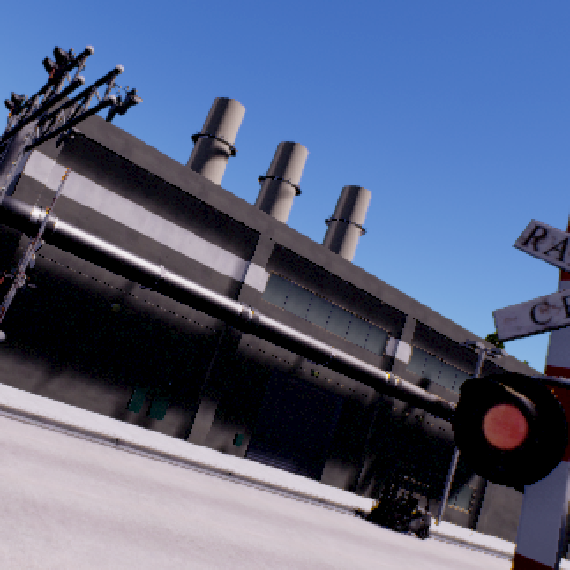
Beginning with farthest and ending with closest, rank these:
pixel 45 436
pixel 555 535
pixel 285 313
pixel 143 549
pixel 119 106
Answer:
pixel 285 313 > pixel 45 436 > pixel 119 106 > pixel 143 549 > pixel 555 535

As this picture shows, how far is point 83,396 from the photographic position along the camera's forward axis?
2179cm

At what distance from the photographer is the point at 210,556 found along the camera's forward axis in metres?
11.6

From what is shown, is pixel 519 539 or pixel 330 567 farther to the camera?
pixel 330 567

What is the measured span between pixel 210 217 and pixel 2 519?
17.8 meters

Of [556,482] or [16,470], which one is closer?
[556,482]

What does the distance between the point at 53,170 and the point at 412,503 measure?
21.0 m

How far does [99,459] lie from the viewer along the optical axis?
51.6 ft

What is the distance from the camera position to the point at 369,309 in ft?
105

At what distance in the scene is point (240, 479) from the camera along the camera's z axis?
72.5ft

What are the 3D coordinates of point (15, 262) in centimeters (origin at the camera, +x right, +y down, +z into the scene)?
(-1016, -84, 1964)

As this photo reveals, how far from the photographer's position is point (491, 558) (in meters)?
30.6

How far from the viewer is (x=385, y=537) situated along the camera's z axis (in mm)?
23461

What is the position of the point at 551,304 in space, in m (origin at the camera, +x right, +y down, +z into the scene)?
(1.83, 0.12, 4.50)

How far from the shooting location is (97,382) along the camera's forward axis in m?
22.1

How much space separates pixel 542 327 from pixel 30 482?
34.0 ft

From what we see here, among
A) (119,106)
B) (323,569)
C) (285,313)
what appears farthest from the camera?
(285,313)

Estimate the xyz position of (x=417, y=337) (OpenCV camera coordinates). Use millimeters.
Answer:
(7060, 2873, 34429)

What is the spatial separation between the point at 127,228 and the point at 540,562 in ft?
67.4

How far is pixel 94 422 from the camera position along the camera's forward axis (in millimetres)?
19791

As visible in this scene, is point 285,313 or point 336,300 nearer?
point 285,313

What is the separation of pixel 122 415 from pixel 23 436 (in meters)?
8.50

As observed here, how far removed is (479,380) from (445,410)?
31089mm
